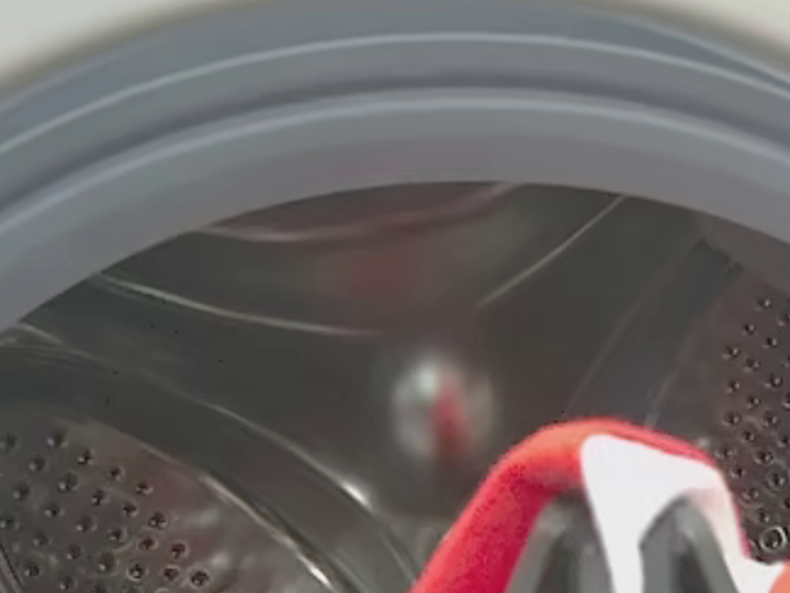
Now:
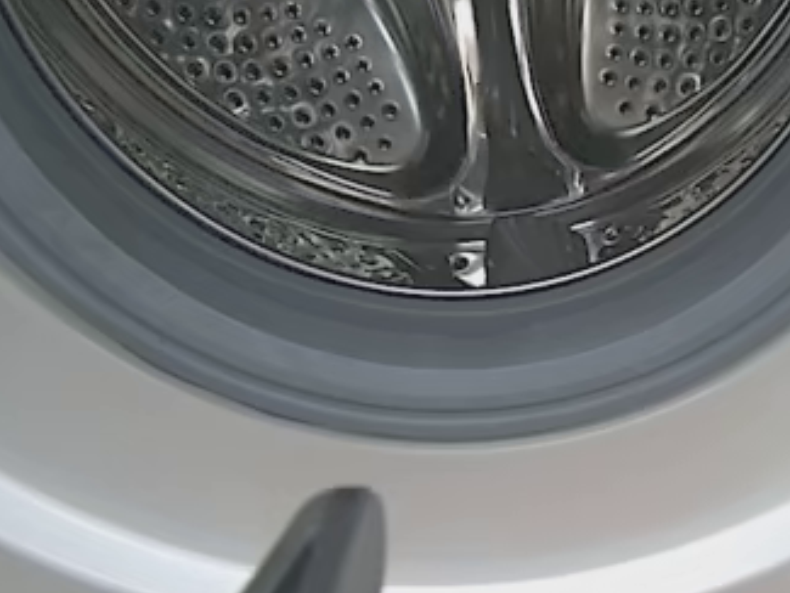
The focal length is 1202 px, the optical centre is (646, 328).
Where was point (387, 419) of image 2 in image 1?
out of view
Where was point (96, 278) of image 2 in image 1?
out of view
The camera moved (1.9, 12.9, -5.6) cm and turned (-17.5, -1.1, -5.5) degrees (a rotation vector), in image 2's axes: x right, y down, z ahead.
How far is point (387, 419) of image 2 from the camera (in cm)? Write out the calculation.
In image 1: out of view, so can't triangulate
Depth by eye: about 39.6 cm
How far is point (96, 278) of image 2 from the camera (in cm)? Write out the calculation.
In image 1: out of view, so can't triangulate
Depth by eye: about 35.8 cm
